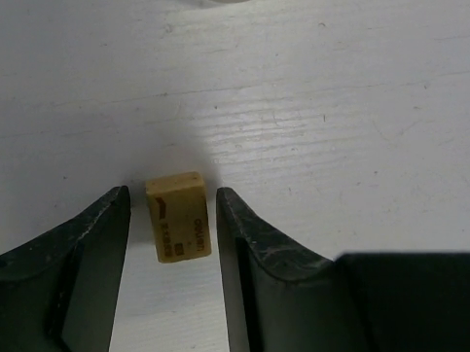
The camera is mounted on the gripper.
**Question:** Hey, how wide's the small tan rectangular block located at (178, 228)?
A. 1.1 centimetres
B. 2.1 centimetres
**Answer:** B

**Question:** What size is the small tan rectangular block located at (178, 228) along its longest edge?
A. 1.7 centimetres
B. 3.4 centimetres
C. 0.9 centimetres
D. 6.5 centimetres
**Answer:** B

